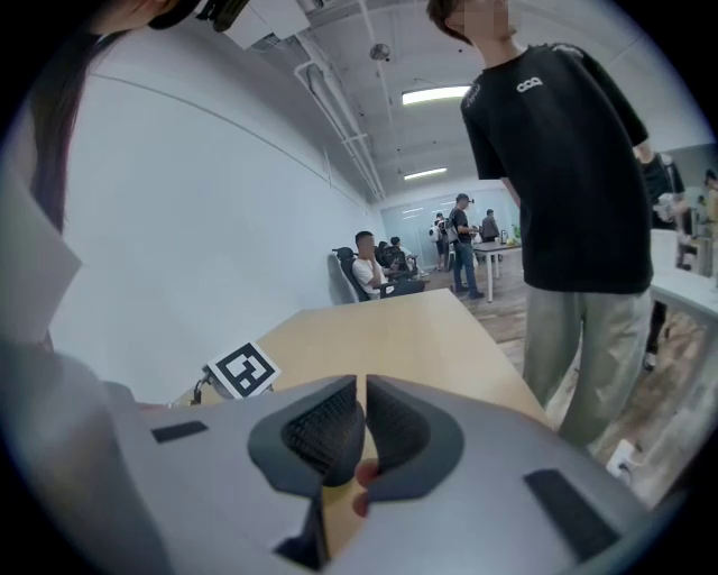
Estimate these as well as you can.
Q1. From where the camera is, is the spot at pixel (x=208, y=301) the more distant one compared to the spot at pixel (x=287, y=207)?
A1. No.

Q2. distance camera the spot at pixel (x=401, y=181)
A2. 446.6 cm.

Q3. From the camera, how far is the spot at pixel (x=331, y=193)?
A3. 216.9 cm.

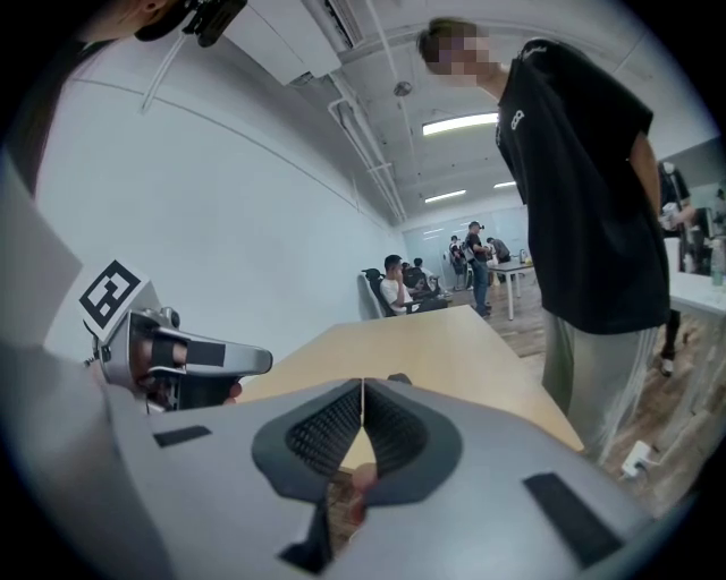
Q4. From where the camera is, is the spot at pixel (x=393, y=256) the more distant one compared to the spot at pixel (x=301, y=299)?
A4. Yes.

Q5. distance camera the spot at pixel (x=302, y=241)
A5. 120.5 cm.

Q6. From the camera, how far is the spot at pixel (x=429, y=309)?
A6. 189.3 cm.

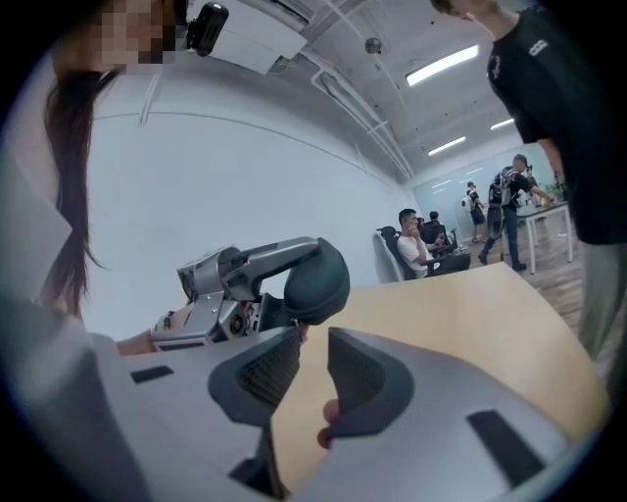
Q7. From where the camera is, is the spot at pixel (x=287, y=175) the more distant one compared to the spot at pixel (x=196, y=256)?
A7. Yes.

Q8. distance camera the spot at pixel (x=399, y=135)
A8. 323.7 cm.

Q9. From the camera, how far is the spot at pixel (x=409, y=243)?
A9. 137.4 cm.

